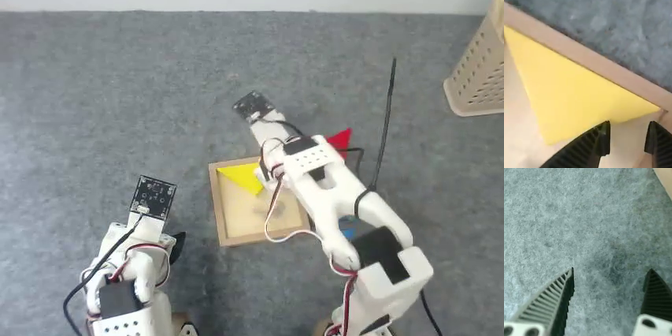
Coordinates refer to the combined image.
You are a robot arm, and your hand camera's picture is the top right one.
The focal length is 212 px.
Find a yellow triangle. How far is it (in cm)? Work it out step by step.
Pixel: (569, 95)
Opposite edges: (543, 138), (581, 66)
Size in pixels = √((581 - 543)² + (138 - 66)²) = 81 px
True size ≈ 4.6 cm
Depth = focal length · true size / size in pixels = 212 · 4.6 / 81 = 12.0 cm
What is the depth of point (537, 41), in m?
0.110
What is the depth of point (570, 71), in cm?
11.3
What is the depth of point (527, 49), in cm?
11.1
